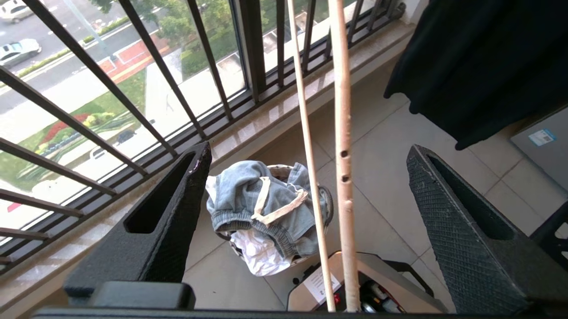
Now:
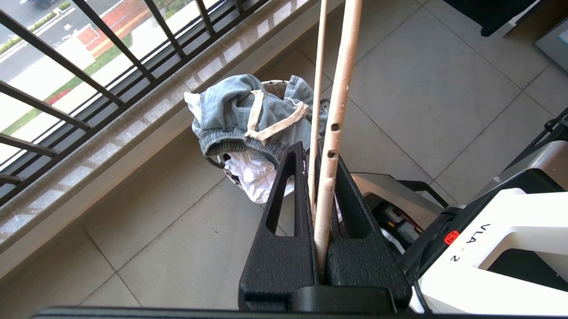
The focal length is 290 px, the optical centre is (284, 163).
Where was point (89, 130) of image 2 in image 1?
[115, 195]
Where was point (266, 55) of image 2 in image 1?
[274, 133]
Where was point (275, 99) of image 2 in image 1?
[279, 186]
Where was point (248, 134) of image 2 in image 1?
[255, 217]
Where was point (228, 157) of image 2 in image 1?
[234, 229]
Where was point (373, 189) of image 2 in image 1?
[362, 268]
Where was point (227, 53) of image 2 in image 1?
[241, 134]
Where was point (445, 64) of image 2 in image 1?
[432, 150]
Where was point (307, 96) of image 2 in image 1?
[307, 182]
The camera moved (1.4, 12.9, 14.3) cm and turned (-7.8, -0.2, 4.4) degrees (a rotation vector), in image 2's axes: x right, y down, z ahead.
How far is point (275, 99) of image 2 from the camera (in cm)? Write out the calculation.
In image 1: (279, 186)
Lens distortion: small
With the camera's turn undone = (279, 186) rotated by (7.8, 0.2, -4.4) degrees = (280, 147)
Parallax in y = 147 − 99 = 48 px
Pixels from centre = 147 − 163 = -16 px
Depth = (focal length × move down − pixels from centre × move ahead) / parallax = (290 × 12.9 − (-16) × 14.3) / 48 = (3741 − (-228.8)) / 48 = 3969.8 / 48 = 82.7 cm
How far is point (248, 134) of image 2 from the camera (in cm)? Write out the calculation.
In image 1: (255, 217)
Lens distortion: small
With the camera's turn undone = (255, 217) rotated by (7.8, 0.2, -4.4) degrees = (259, 179)
Parallax in y = 179 − 134 = 45 px
Pixels from centre = 179 − 163 = 16 px
Depth = (focal length × move down − pixels from centre × move ahead) / parallax = (290 × 12.9 − 16 × 14.3) / 45 = (3741 − 228.8) / 45 = 3512.2 / 45 = 78.0 cm
